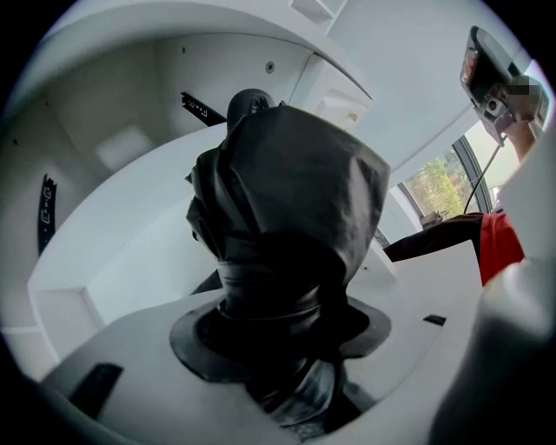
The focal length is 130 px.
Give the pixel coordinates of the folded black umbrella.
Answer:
(287, 190)

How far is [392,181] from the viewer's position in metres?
0.82
